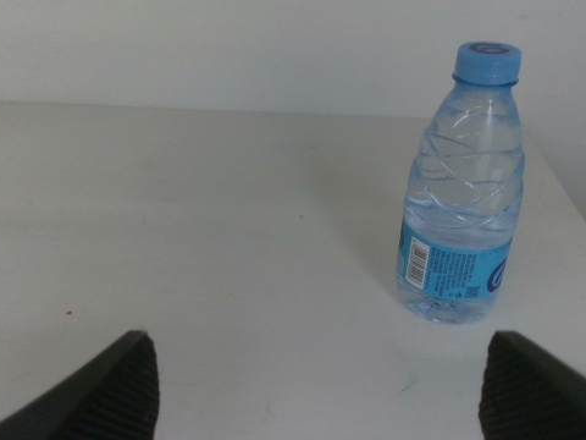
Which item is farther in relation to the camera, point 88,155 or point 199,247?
point 88,155

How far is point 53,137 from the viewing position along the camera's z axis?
566 millimetres

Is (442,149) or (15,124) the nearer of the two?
(442,149)

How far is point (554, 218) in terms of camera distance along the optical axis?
459 mm

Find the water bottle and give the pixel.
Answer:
(459, 209)

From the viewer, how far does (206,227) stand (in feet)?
1.426

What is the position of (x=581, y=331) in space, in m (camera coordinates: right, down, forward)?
(0.178, 0.069, 0.343)

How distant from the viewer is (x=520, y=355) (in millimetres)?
101

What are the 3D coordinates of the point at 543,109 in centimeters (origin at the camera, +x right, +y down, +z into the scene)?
(27.7, -12.2, 61.2)

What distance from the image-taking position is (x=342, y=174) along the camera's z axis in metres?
0.515

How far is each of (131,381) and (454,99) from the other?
241mm

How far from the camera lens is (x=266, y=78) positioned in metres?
0.616

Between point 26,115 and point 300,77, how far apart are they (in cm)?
30.6

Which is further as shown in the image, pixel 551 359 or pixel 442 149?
pixel 442 149

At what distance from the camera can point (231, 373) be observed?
0.311 meters

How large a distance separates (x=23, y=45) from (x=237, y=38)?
0.239 metres

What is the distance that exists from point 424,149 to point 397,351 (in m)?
0.119

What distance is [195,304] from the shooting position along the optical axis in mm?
360
